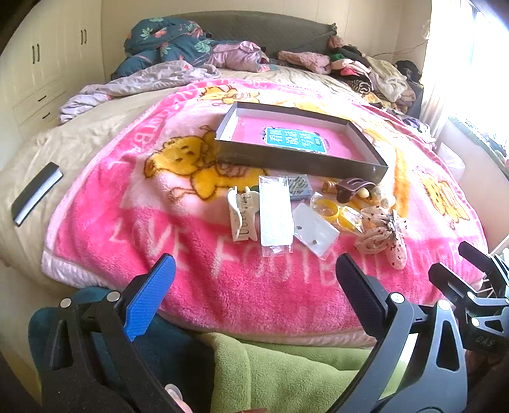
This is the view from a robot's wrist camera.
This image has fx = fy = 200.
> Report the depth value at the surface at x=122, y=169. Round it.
0.28 m from the camera.
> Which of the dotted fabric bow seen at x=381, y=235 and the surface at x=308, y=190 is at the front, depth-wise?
Going with the dotted fabric bow seen at x=381, y=235.
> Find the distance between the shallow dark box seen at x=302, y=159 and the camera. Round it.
Looks like 0.29 m.
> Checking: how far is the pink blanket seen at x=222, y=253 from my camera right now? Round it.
Around 0.21 m.
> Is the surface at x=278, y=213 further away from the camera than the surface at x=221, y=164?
no
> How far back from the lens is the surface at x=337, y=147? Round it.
0.39 m from the camera.
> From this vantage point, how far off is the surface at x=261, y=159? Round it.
I'd estimate 0.30 m.
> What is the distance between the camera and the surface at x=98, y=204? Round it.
The camera is 0.23 m from the surface at x=98, y=204.
